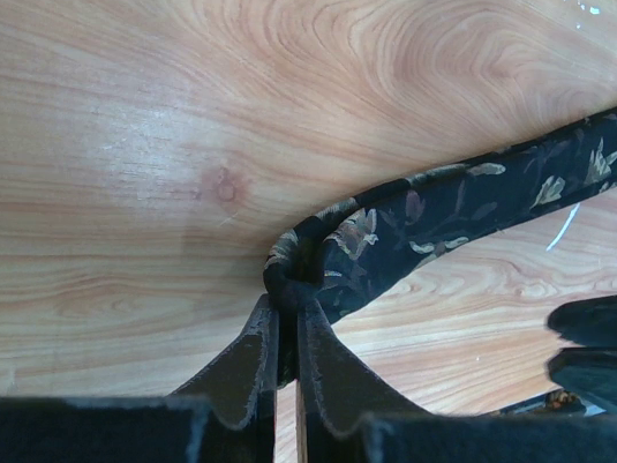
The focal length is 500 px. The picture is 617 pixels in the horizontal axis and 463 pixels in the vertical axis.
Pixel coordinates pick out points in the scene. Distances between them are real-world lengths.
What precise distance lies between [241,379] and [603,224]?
0.950ft

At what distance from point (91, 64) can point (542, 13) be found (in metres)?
0.182

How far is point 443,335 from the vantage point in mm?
234

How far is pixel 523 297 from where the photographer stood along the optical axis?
27.0 cm

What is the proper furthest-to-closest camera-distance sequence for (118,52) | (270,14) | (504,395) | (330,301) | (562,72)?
(504,395) > (562,72) > (330,301) > (270,14) > (118,52)

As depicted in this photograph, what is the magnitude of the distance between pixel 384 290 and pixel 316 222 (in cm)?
4.5

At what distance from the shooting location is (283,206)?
15.8 cm

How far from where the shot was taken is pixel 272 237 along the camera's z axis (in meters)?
0.159

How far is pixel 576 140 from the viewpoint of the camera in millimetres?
235

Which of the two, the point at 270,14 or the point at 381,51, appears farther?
the point at 381,51

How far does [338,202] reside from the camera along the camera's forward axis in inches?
6.72

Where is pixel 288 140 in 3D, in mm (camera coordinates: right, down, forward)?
(-6, -28, 152)

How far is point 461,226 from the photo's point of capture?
0.199 m

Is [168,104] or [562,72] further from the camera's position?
[562,72]

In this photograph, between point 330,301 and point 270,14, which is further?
point 330,301

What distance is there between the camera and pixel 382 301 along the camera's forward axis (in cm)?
20.0

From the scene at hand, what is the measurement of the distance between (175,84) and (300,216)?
0.189 feet

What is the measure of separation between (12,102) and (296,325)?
8.1cm

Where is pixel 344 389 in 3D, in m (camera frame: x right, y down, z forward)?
(0.006, 0.026, 0.081)

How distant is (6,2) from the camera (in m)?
0.102

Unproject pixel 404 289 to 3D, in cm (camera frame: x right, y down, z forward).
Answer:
(3.9, 2.4, 20.6)

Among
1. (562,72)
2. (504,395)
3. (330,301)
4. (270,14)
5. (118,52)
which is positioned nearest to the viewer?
(118,52)
